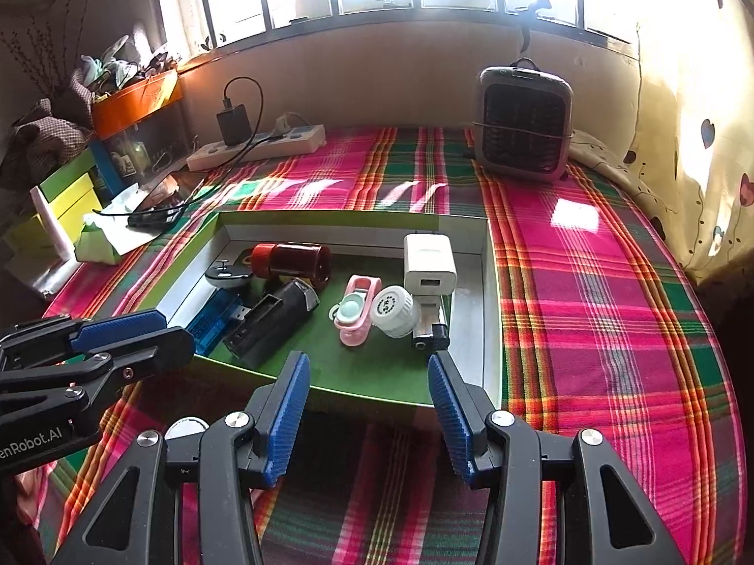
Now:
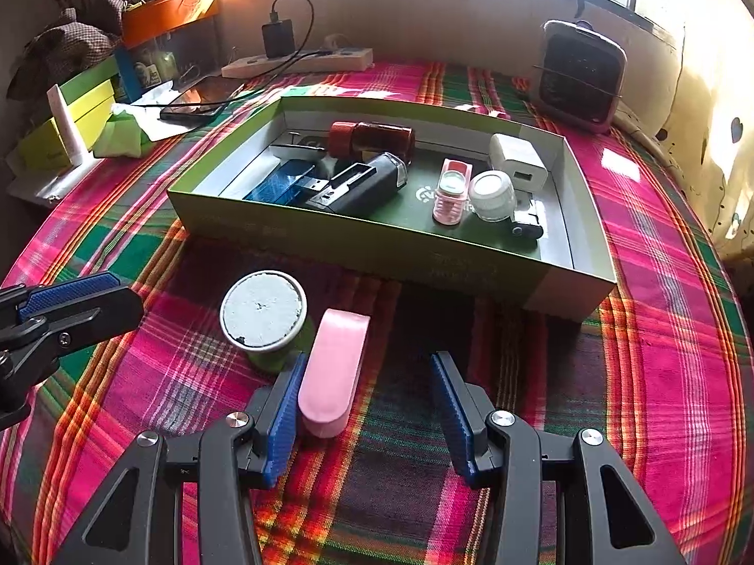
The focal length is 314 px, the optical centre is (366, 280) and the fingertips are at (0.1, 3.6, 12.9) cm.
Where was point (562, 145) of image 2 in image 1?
[486, 232]
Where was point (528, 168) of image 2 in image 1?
[435, 275]
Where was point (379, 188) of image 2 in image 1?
[289, 317]
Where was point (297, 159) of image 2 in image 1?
[225, 288]
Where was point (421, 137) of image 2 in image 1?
[343, 241]
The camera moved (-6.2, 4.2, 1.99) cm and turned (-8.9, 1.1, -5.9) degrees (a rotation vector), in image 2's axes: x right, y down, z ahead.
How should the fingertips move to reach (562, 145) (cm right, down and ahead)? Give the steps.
In image 1: (486, 232)
Lens distortion: too large to triangulate
Depth ≈ 19.2 cm
Right of the camera ≈ 15.2 cm
Down from the camera ≈ -10.5 cm
Offset = (right, down, depth) − fingertips = (15.2, -10.5, 19.2) − (0.1, 3.6, 12.9) = (15.1, -14.1, 6.3) cm
Between the fingers? no
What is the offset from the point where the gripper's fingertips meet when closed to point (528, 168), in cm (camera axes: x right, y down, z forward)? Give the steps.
In image 1: (435, 275)
Lens distortion: too large to triangulate
Depth ≈ 16.9 cm
Right of the camera ≈ 10.2 cm
Down from the camera ≈ -7.0 cm
Offset = (right, down, depth) − fingertips = (10.2, -7.0, 16.9) − (0.1, 3.6, 12.9) = (10.1, -10.6, 4.0) cm
Between the fingers? no
